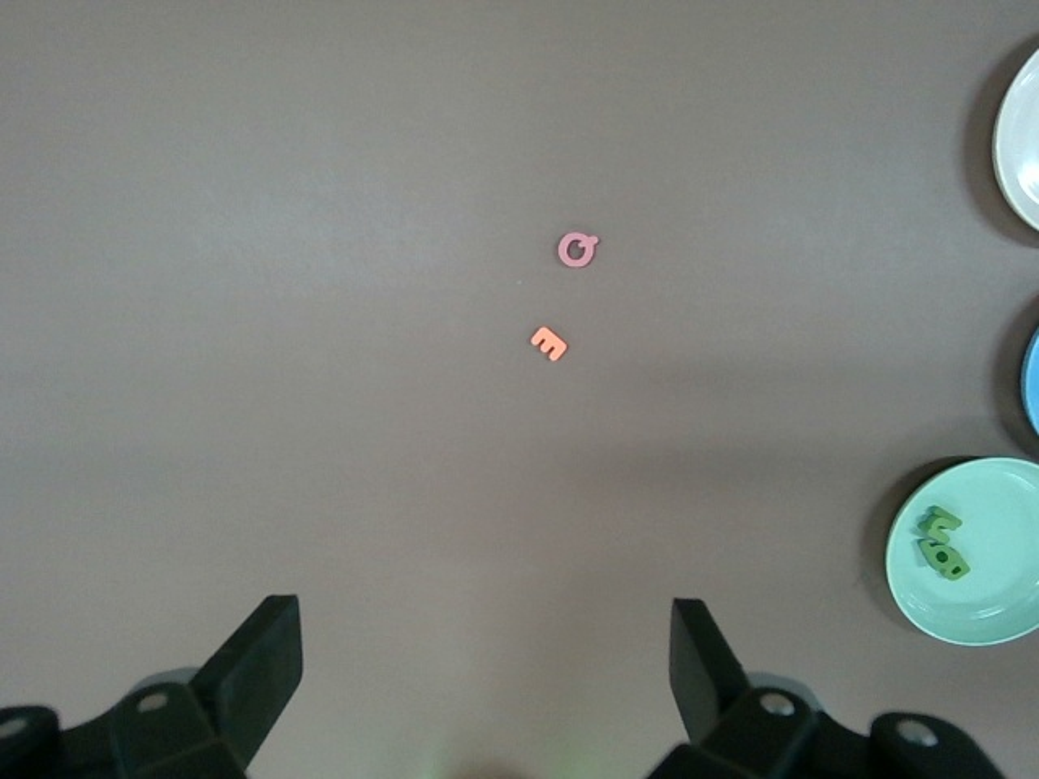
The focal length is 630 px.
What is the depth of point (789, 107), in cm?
57.8
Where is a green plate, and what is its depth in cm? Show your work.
Pixel: (999, 602)
Opposite edges: (961, 463), (961, 645)
Span in pixels = 645 − 463 = 182 px
Actual span ≈ 19.0 cm
Distance from the camera = focal length × actual span ÷ span in pixels = 630 × 19.0 ÷ 182 = 65.8 cm
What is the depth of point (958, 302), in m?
0.606
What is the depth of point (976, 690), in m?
0.673
